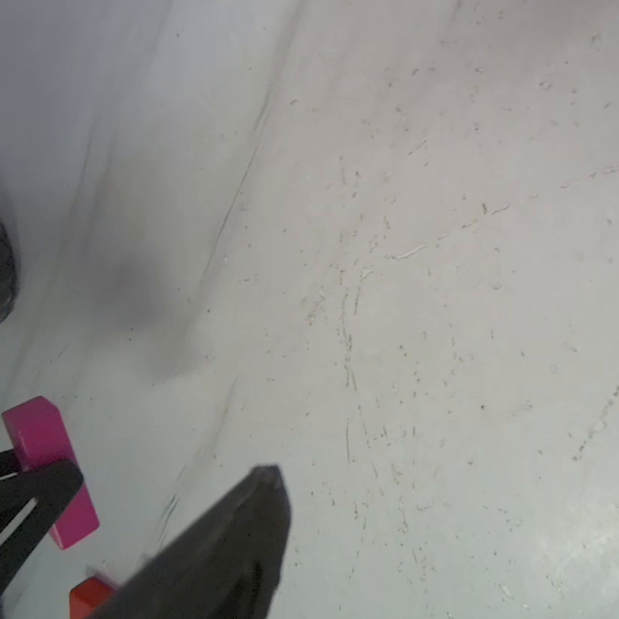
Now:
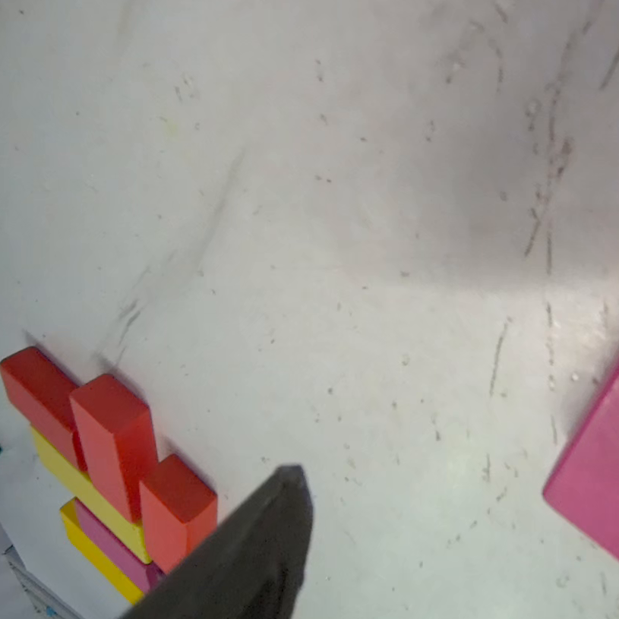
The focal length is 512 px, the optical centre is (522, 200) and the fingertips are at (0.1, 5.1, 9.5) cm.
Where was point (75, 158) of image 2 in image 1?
[148, 411]
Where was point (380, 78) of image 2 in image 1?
[289, 329]
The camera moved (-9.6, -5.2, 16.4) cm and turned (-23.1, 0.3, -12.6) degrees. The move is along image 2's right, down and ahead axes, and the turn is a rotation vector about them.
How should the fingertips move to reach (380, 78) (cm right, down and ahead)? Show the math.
Match in image 1: (289, 329)
Lens distortion: small
With the camera's turn undone = (289, 329) rotated by (23.1, -0.3, 12.6) degrees = (286, 66)
Shift in x = 286 - 380 = -94 px
Pixels from centre = 286 - 522 = -236 px
Depth = (focal length × move right - pixels from centre × move ahead) / shift = (512 × (-9.6) - (-236) × 16.4) / (-94) = (-4915.2 - (-3870.4)) / (-94) = -1044.8 / (-94) = 11.1 cm
Right of the camera ≈ -3.1 cm
Down from the camera ≈ -2.5 cm
From the fingertips = (right, down, depth) - fingertips = (-3.1, -2.5, 11.1) - (0.1, 5.1, 9.5) = (-3.2, -7.6, 1.6) cm
Would the fingertips close on that exact spot? no
